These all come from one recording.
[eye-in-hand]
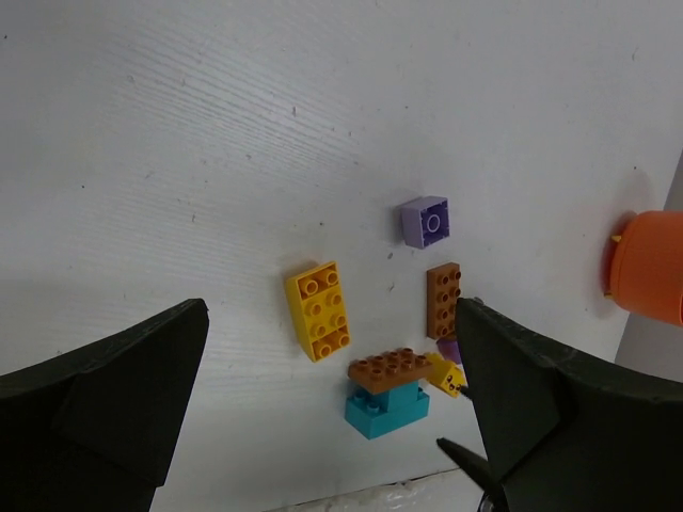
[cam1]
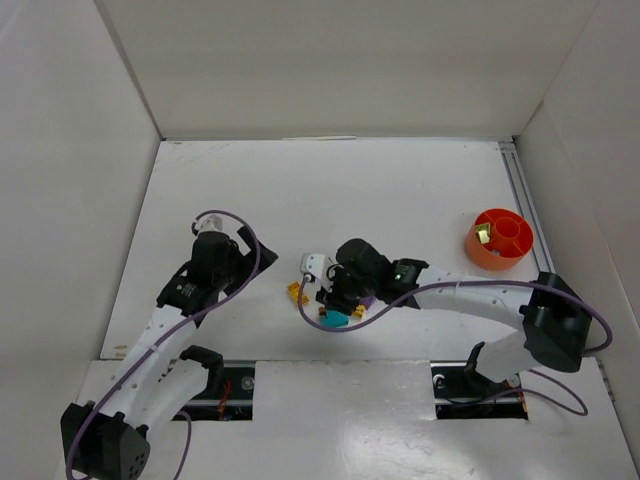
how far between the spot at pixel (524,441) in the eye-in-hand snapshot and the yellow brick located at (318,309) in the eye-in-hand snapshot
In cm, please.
I'd say 18.4 centimetres.
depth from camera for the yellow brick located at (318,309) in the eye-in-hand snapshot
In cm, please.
26.8 centimetres.
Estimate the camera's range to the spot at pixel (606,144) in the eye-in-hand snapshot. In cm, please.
It's roughly 50.0 centimetres from the lens.
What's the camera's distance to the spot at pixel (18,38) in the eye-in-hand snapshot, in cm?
The spot at pixel (18,38) in the eye-in-hand snapshot sits about 17.1 centimetres away.
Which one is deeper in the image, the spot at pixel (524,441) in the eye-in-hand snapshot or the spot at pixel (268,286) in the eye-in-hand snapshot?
My answer is the spot at pixel (268,286) in the eye-in-hand snapshot.
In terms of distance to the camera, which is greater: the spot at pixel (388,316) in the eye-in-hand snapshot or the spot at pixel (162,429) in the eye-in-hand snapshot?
The spot at pixel (388,316) in the eye-in-hand snapshot, by depth.
